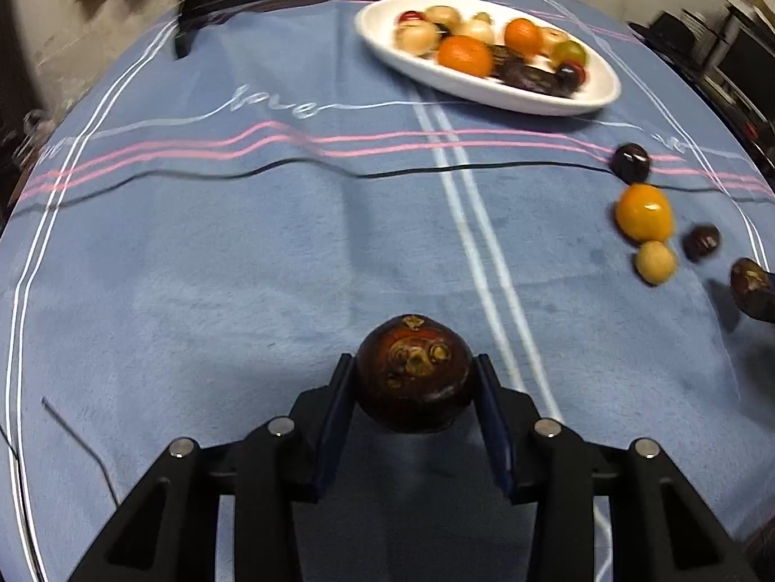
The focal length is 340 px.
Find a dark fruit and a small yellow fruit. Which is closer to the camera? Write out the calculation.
Dark fruit: at (411, 367), depth ~ 10.3 cm
Small yellow fruit: at (657, 264), depth ~ 16.8 cm
Comparison: 10.3 < 16.8
Answer: dark fruit
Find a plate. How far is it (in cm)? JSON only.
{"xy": [377, 21], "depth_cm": 26.8}
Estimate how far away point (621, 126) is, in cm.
26.2
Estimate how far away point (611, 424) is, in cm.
13.2
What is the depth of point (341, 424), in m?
0.090
